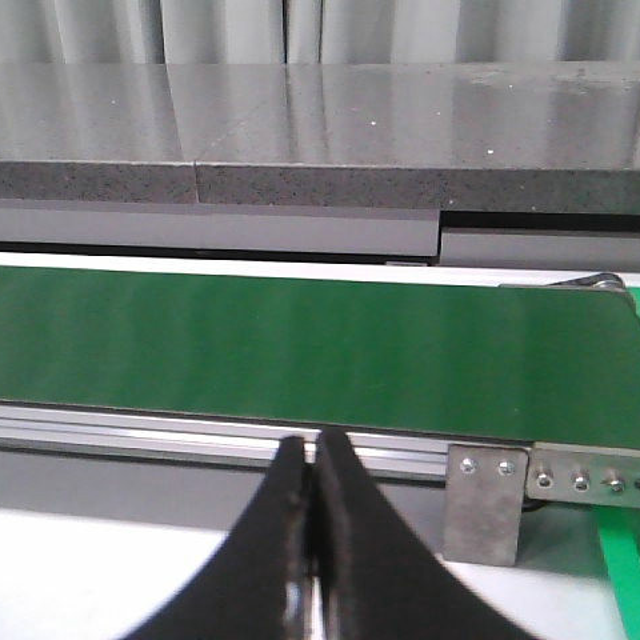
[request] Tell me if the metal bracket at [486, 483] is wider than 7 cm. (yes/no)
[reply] No
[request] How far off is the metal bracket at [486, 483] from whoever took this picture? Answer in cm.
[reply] 29.4
